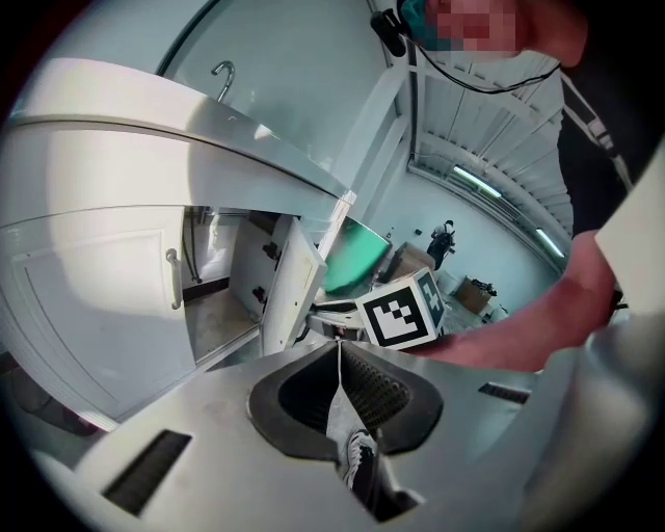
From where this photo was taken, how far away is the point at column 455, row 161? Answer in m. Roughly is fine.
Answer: 2.49 meters.
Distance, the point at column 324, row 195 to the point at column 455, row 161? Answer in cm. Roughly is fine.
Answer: 386 centimeters.
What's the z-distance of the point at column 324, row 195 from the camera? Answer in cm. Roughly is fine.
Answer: 48 centimeters.
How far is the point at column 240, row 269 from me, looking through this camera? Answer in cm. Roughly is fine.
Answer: 56 centimeters.
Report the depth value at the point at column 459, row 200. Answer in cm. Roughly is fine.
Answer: 331 centimeters.
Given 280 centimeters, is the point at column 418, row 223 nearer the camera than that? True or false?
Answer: False.
